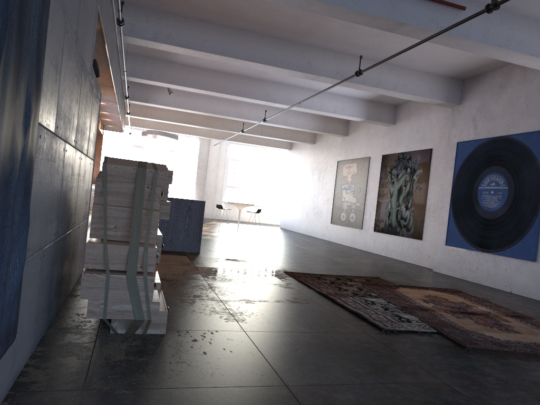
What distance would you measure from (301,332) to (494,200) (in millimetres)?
5813

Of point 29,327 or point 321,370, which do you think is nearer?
point 29,327

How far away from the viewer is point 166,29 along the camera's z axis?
25.2 ft

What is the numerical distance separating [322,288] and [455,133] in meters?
5.29

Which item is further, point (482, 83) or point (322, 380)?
point (482, 83)

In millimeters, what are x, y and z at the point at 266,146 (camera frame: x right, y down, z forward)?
(-1012, -2873, 20210)

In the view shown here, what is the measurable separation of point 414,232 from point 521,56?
524cm

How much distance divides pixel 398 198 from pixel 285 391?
9.68 m

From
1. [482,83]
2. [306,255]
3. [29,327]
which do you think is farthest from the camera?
[306,255]

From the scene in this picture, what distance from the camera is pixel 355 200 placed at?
14.1 meters

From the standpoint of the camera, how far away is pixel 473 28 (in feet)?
20.1

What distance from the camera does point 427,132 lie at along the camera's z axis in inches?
430

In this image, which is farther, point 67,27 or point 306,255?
point 306,255

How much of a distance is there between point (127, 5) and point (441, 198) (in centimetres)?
694

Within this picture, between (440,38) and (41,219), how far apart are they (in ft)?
17.8

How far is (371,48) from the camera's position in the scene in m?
8.25

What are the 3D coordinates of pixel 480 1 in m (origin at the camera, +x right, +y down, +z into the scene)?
(2.48, -2.76, 6.09)

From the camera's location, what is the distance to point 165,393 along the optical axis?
97.1 inches

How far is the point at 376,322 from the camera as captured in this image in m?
4.44

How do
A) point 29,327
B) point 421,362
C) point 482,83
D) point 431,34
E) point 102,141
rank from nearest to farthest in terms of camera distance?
1. point 29,327
2. point 421,362
3. point 431,34
4. point 482,83
5. point 102,141

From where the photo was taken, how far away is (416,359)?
3.52 metres

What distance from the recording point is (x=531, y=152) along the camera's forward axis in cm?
768

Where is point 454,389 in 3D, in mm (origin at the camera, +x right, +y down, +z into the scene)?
(1050, 1130, 2978)
